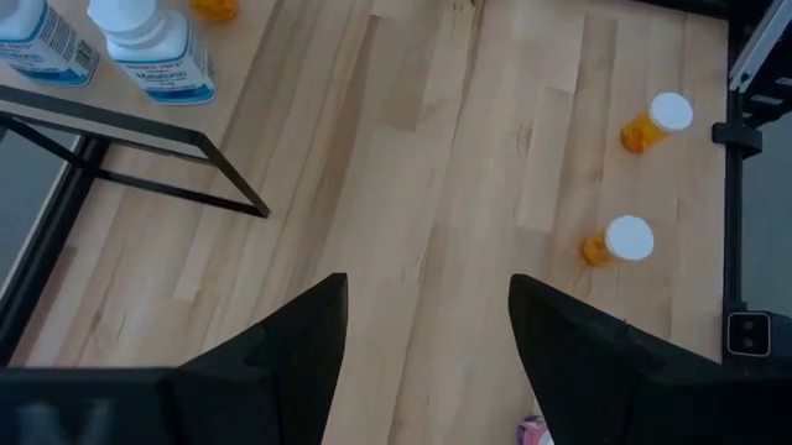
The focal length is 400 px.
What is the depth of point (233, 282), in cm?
42.8
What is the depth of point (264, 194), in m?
0.455
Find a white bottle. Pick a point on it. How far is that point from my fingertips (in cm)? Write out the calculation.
Where the fingertips would meet: at (435, 296), depth: about 11.0 cm
White bottle: at (155, 50), depth: about 25.6 cm
Forward = object depth - fingertip depth = 25.6 - 11.0 = 14.6 cm
Right of the fingertips: about -16.7 cm
Down from the fingertips: about -13.3 cm
Total distance = sqrt(forward^2 + right^2 + down^2) = sqrt(14.6^2 + (-16.7)^2 + (-13.3)^2) = 25.9 cm
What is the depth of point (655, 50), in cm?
53.1
